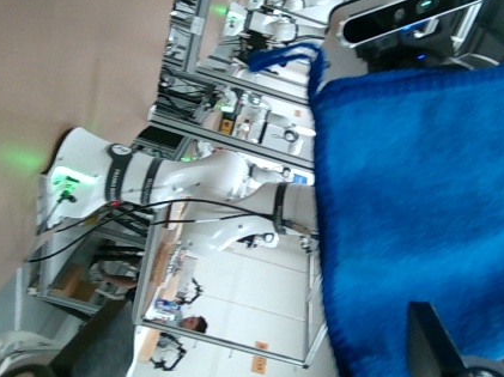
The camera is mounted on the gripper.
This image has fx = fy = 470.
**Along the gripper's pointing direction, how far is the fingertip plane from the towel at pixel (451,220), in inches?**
1.6 in.

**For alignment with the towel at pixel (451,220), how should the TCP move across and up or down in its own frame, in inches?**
3.0 in right, then 1.2 in up.

